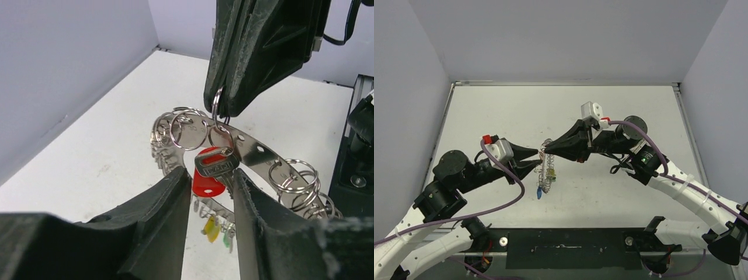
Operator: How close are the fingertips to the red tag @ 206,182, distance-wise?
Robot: My estimate: 0.009 meters.
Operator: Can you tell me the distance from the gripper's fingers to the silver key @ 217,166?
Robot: roughly 0.013 meters
